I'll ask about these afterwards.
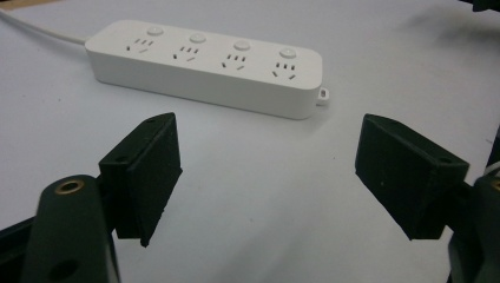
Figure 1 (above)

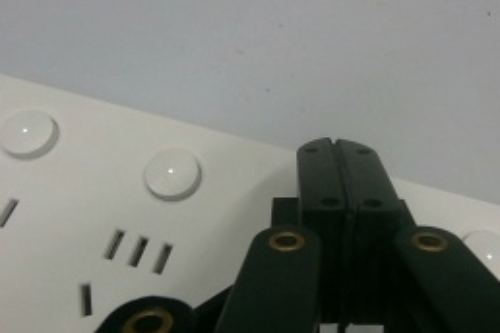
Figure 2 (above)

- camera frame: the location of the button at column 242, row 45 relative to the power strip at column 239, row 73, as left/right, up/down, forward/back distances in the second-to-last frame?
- right 0.1 cm, up 3.3 cm, forward 2.9 cm
